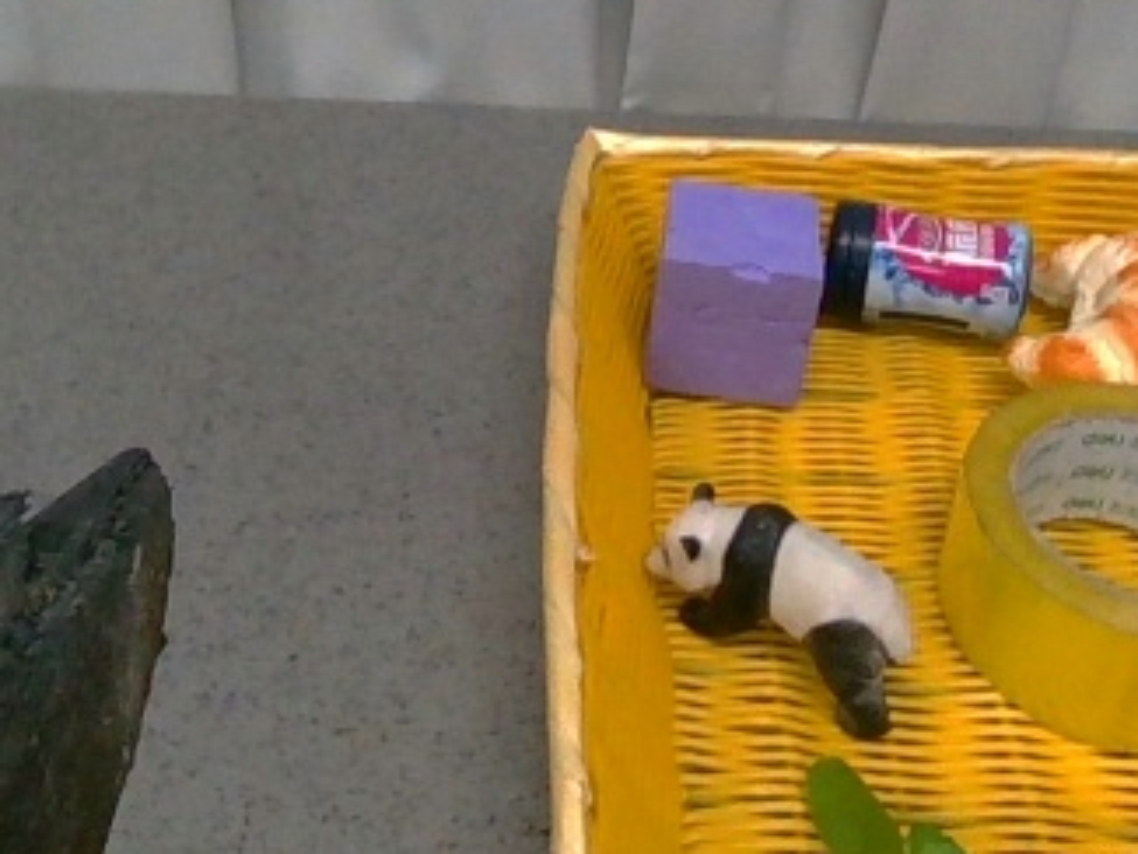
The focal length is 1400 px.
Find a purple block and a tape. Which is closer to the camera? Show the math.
Purple block: at (744, 260), depth ≈ 49.9 cm
Tape: at (1118, 666), depth ≈ 39.3 cm
Depths: 39.3 < 49.9
Closer: tape
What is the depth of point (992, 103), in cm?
73.9
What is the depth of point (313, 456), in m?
0.507
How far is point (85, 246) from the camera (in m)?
0.610
